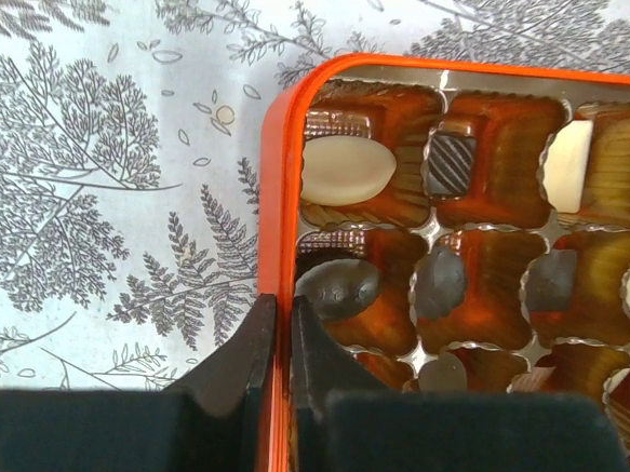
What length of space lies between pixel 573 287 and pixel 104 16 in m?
0.216

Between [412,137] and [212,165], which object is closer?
[412,137]

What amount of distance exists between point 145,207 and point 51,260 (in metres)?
0.045

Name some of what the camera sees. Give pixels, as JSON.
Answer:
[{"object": "box", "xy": [269, 198]}]

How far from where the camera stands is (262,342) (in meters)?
0.100

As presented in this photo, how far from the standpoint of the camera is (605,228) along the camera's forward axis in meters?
0.186

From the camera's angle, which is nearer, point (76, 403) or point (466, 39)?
point (76, 403)

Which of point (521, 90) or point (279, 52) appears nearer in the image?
point (521, 90)

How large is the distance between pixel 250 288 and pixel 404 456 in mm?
176

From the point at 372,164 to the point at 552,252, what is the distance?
0.083 metres

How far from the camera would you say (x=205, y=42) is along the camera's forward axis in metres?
0.184

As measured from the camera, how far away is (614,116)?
174 mm

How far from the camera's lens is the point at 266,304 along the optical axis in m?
0.130

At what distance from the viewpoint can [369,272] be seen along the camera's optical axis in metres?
0.174

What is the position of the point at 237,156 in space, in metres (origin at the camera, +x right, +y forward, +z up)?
(-0.033, 0.193, 0.033)

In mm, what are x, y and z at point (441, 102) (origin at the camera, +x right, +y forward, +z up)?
(42, 159, 45)

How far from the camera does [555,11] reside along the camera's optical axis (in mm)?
204

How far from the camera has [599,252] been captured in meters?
0.189
